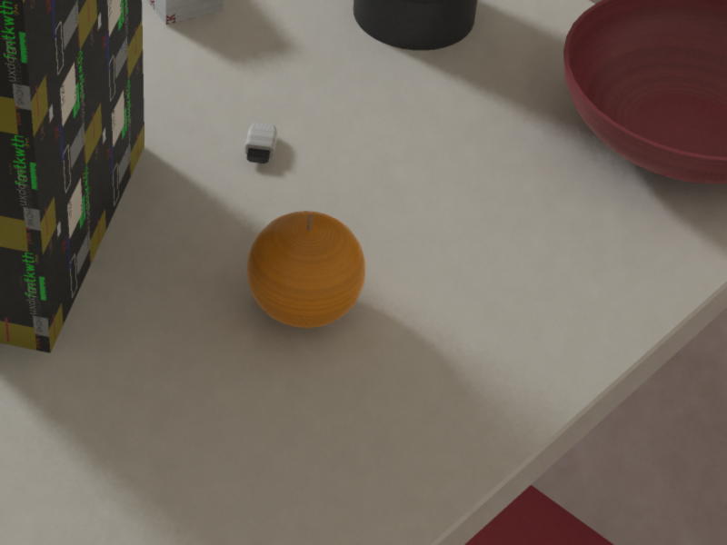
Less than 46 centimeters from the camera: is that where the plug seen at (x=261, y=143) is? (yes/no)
No.
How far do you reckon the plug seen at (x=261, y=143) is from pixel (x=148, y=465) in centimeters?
26.4 centimeters.
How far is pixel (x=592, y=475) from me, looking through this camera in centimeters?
178.2 centimeters.
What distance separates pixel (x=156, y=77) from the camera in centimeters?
115.4 centimeters.
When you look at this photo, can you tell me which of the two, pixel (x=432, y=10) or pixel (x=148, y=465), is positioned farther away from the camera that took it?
Pixel (x=432, y=10).
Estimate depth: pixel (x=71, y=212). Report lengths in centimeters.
95.6 centimeters.
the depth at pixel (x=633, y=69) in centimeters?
118.2 centimeters.
